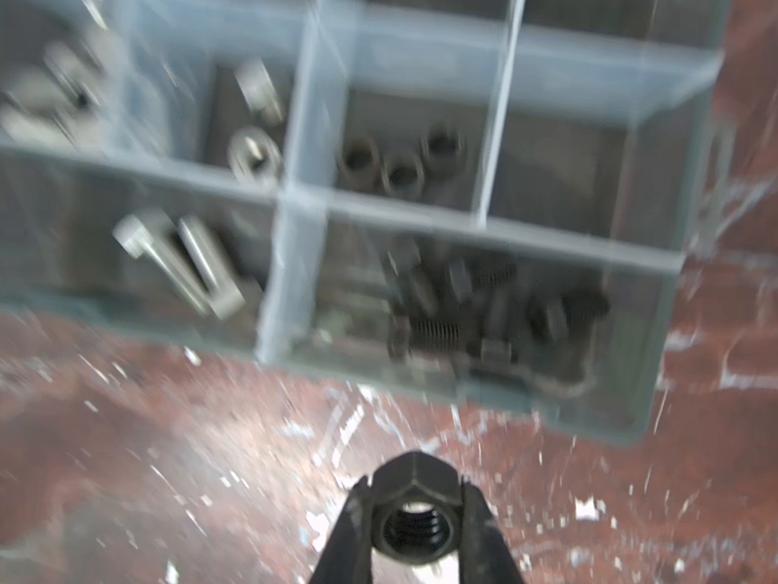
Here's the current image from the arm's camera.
With two side-by-side cameras at this spot, which would have the bigger pixel offset between views: the dark nut located at (442, 141) or the black nut located at (415, 484)?
The black nut.

Cutting away the image from the bottom up, is the black nut located at (415, 484) gone before the dark nut located at (442, 141)?
Yes.

